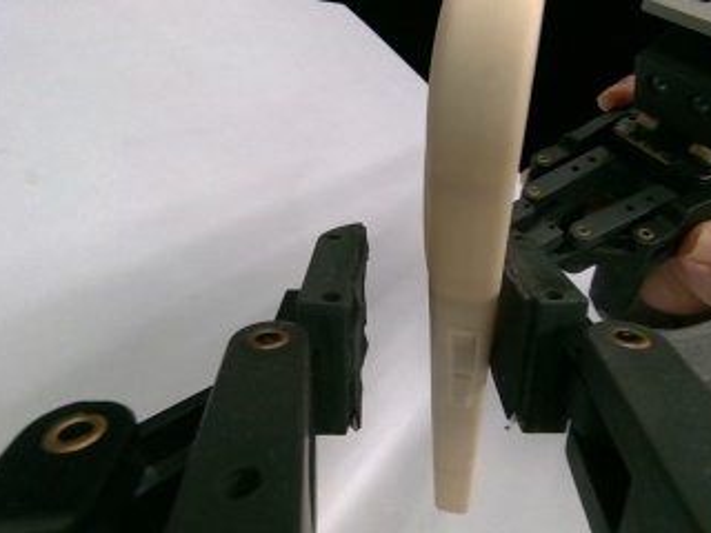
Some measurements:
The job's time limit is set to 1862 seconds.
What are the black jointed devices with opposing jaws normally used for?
They are grippers, used for grasping and holding objects.

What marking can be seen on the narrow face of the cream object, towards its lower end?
It has a small, pale rectangular outline on it.

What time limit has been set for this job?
The time limit is 1862 seconds.

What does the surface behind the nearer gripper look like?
It is a plain, pale white surface with soft shadows across it.

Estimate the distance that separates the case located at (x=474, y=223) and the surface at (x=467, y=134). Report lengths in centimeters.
Estimated: 1.4 cm.

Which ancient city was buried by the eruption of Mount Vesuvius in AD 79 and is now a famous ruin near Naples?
The city was Pompeii.

